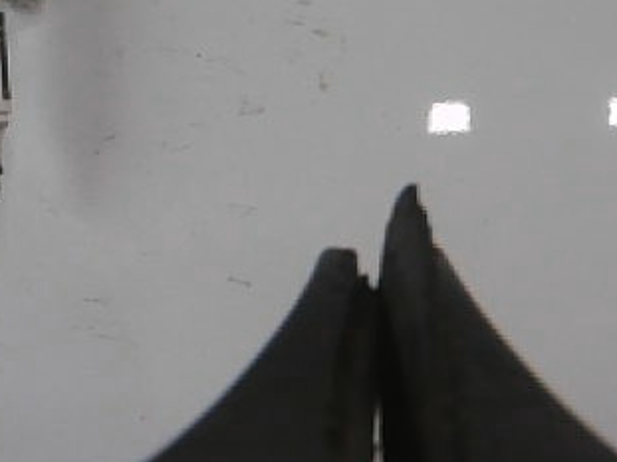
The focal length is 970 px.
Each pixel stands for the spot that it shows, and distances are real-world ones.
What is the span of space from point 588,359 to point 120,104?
0.18 meters

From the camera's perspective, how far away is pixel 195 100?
1.091 ft

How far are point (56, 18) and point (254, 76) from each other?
7.1 cm

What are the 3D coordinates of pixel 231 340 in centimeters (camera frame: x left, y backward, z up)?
(2.5, -33.5, -3.6)

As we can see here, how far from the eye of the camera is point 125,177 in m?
0.34

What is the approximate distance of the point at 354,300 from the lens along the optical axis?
0.372ft

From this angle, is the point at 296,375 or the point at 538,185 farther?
the point at 538,185

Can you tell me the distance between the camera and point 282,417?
8.3 centimetres

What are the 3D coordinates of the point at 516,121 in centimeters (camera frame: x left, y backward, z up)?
(-7.1, -32.5, 3.7)

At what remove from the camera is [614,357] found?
32.7cm

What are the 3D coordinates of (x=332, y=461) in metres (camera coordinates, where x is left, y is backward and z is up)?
(-0.002, -0.075, -0.017)

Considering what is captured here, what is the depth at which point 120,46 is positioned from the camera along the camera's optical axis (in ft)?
1.09

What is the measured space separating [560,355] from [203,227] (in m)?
0.13

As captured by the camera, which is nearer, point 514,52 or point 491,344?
point 491,344

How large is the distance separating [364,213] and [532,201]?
57mm

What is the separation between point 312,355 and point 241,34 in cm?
24.8

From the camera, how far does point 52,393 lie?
13.37 inches

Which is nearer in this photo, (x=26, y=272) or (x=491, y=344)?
(x=491, y=344)

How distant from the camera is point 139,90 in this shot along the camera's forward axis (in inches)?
13.13

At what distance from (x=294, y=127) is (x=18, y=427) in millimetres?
132

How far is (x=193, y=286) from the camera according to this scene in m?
0.34
